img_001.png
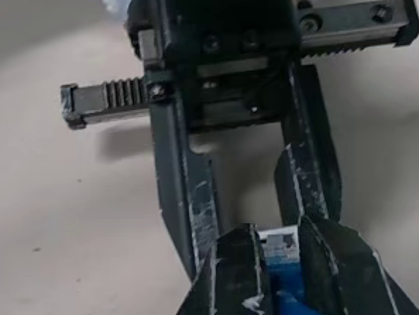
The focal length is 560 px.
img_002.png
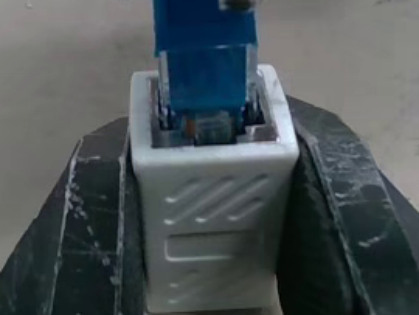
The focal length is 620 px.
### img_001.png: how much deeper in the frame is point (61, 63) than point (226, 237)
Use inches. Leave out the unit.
4.9

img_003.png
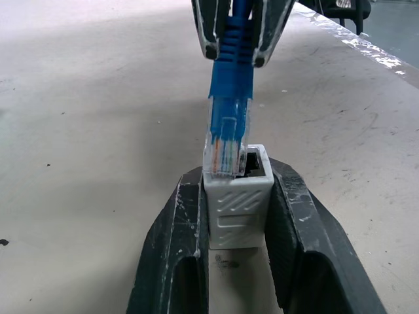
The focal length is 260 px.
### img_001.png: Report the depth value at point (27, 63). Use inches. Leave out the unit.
8.2

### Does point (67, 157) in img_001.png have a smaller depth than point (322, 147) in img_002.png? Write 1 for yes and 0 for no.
0

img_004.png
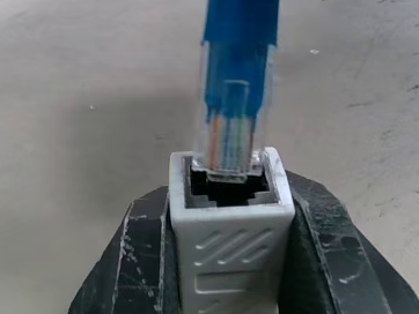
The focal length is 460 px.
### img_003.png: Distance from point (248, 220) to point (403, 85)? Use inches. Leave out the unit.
6.4

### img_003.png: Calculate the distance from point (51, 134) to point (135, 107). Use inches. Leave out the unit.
1.9

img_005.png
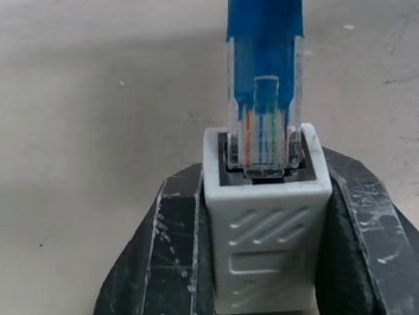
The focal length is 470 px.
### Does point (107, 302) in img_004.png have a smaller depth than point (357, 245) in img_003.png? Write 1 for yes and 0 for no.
1

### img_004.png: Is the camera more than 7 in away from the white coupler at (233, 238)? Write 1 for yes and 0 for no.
0

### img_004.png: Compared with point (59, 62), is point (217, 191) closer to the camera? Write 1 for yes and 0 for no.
1

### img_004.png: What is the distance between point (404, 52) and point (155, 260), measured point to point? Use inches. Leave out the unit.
5.5

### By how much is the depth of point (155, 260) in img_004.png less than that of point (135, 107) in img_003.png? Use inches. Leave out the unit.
3.6

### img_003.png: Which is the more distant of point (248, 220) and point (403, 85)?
point (403, 85)

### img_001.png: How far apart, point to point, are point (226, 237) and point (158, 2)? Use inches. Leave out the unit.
3.0

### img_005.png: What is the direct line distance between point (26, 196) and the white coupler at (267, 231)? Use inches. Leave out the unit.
2.6

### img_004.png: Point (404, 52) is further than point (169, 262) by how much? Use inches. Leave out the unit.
3.9

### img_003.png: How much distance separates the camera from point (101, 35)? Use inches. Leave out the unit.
9.7

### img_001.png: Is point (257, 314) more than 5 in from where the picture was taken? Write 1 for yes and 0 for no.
0

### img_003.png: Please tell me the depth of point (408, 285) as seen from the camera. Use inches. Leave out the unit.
3.2

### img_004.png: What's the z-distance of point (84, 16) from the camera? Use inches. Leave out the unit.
7.5

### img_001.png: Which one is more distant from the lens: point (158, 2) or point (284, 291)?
point (158, 2)

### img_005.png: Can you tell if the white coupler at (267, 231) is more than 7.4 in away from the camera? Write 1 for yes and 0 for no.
0

